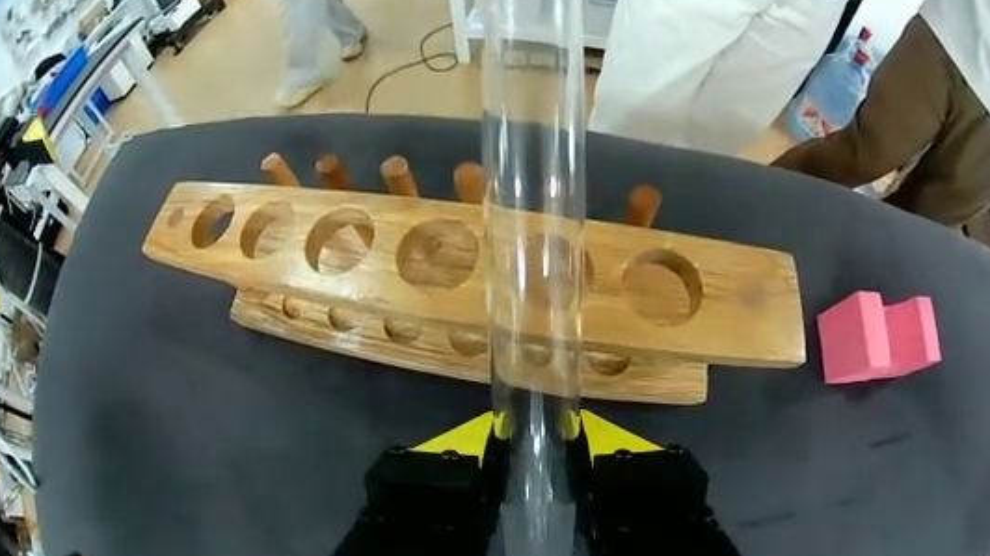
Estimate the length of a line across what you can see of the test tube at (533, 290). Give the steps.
Actual span ~ 2.1 cm
Opposite edges: (486, 291), (581, 290)
Apparent span = sqrt((581 - 486)**2 + (291 - 290)**2) = 95 px
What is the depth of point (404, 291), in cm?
9.4
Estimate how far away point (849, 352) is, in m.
0.157
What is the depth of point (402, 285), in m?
0.095
